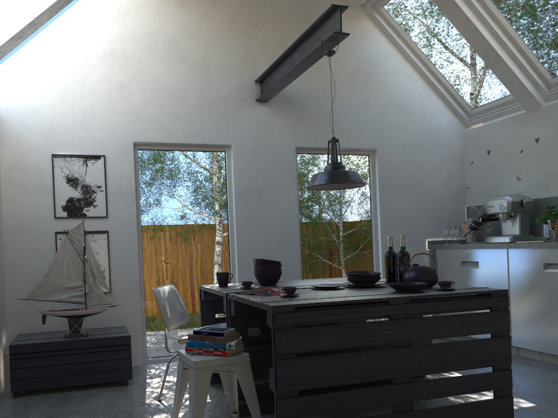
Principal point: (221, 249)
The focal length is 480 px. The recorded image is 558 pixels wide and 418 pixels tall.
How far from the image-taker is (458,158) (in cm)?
555

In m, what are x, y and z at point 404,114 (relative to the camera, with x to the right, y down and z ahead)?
(2.08, -1.52, 5.35)

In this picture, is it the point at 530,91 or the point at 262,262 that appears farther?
the point at 530,91

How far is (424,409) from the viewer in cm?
264

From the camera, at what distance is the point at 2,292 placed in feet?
13.3

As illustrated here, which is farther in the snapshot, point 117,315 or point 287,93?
point 287,93

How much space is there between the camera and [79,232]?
3.95 m

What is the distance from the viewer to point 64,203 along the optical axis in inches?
171

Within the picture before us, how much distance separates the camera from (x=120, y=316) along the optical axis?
14.7 feet

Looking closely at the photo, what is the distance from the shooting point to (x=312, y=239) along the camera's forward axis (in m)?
5.11

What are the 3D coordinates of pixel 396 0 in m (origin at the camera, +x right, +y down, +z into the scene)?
(1.87, -2.59, 4.97)

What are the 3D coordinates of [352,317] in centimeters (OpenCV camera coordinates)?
(70, 36, 252)

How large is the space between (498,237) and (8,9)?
15.3 feet

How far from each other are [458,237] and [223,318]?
325 centimetres

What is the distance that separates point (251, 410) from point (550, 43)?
424 cm

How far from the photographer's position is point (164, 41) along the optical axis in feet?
15.1

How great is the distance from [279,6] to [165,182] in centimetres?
221

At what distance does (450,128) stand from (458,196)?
0.79 m

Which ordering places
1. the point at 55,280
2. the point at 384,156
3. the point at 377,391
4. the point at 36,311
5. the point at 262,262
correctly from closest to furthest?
the point at 377,391, the point at 262,262, the point at 55,280, the point at 36,311, the point at 384,156

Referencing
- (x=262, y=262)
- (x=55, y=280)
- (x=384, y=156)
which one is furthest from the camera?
(x=384, y=156)

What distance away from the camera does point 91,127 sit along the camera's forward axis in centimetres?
441

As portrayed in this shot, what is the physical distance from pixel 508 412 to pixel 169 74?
3880 millimetres

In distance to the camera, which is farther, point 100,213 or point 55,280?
point 100,213
